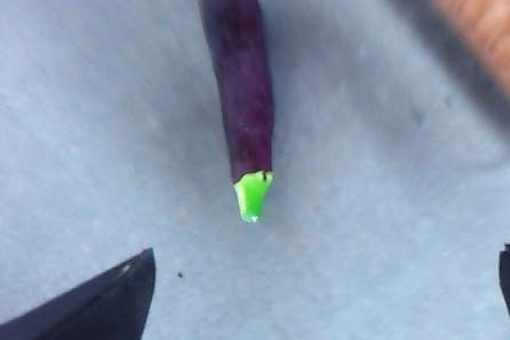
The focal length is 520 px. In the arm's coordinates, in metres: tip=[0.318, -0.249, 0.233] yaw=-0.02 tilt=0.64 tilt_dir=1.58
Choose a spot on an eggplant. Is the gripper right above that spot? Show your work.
Eggplant: at (242, 89)
Where the gripper would land: (339, 294)
Offset right in the image: about -0.063 m
Offset up in the image: about 0.131 m
Image right, in the arm's axes = (cos(yaw), sin(yaw)) = (cos(-0.02), sin(-0.02)) = (1.000, -0.020)
Image up, in the arm's axes = (-sin(yaw), cos(yaw)) = (0.020, 1.000)
Move = offset right * image right + offset up * image up = -0.063 * (1.000, -0.020) + 0.131 * (0.020, 1.000) = (-0.060, 0.132) m
Target = tip + move = (0.318, -0.249) + (-0.060, 0.132) = (0.258, -0.117) m
Length of the move = sqrt((-0.060)^2 + 0.132^2) = 0.145 m
Lined up (within 0.02 m)? 0.145 >= 0.02, so no
